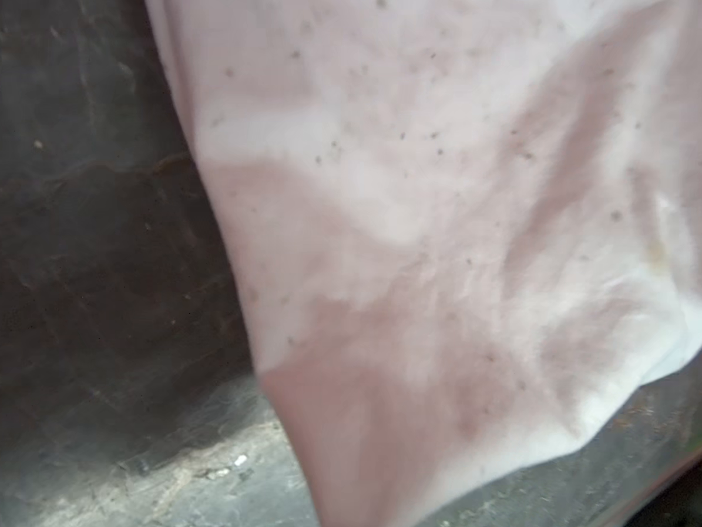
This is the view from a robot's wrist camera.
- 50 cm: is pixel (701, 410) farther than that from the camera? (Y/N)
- N
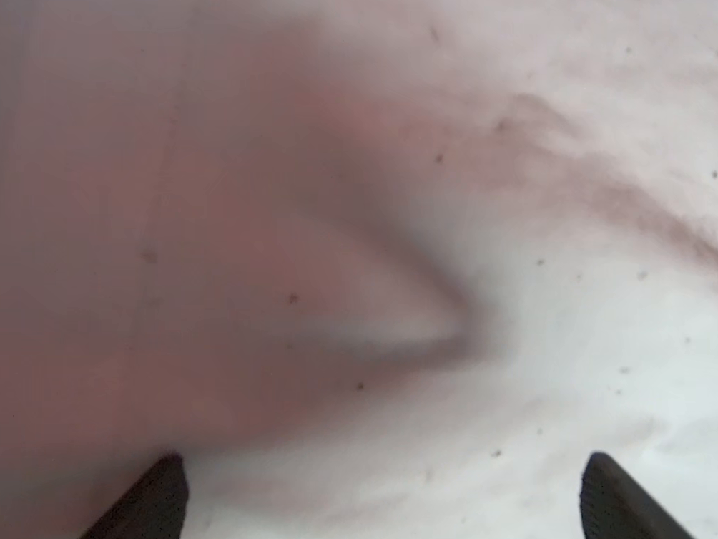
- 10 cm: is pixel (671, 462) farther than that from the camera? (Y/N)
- Y
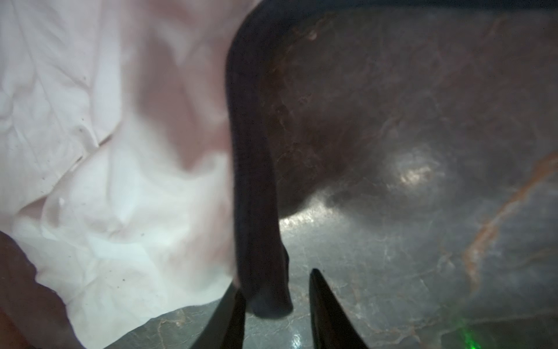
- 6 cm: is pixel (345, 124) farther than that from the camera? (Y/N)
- Y
